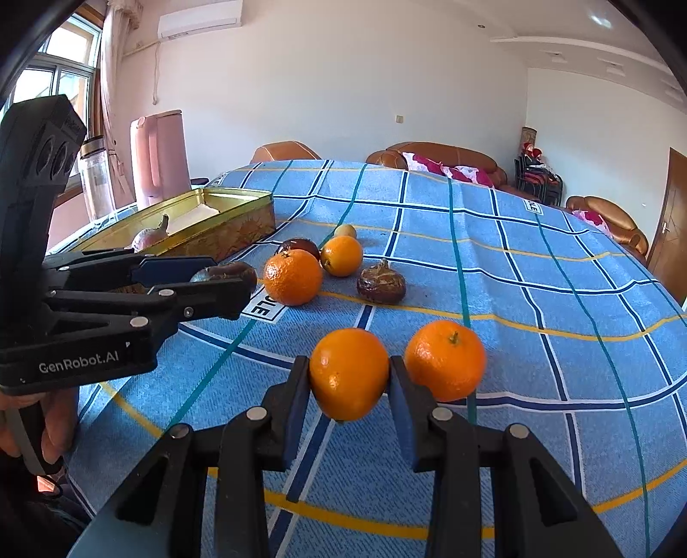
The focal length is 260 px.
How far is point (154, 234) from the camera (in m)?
0.219
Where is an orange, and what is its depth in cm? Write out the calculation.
Location: (349, 361)
Opposite edges: (309, 376), (388, 372)
Size in the image = √((388 − 309)² + (376 − 372)²) = 79 px
Actual size ≈ 3.2 cm
Depth = focal length × actual size / size in the image = 260 × 3.2 / 79 = 10.5 cm
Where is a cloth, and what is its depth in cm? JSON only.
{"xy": [569, 328], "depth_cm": 17.9}
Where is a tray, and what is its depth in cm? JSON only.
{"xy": [244, 219], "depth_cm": 28.2}
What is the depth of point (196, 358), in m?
0.154
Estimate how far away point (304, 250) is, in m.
0.201
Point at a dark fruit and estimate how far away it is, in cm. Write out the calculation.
Location: (382, 285)
Opposite edges: (364, 269), (399, 301)
Size in the image = √((399 − 364)² + (301 − 269)²) = 47 px
Actual size ≈ 3.9 cm
Depth = focal length × actual size / size in the image = 260 × 3.9 / 47 = 21.6 cm
